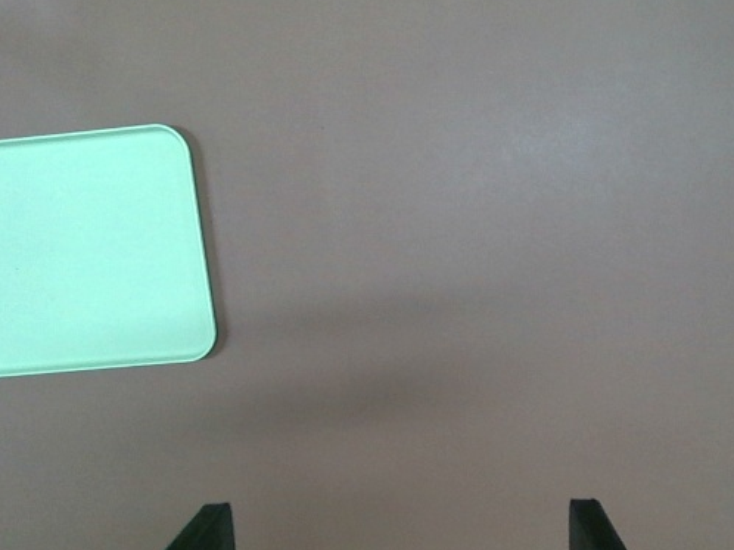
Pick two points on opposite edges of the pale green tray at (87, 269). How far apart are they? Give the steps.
Physical span ≈ 26.8 cm
Opposite edges: (72, 133), (91, 368)
Span in the image = √((91 - 72)² + (368 - 133)²) = 236 px
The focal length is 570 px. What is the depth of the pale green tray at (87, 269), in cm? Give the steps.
Distance = focal length · physical span / span in the image = 570 · 26.8 / 236 = 64.7 cm
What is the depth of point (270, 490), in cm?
68.8
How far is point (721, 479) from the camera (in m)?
0.66
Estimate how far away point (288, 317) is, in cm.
65.3
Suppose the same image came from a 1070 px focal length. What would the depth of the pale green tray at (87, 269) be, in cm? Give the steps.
Distance = focal length · physical span / span in the image = 1070 · 26.8 / 236 = 121.5 cm
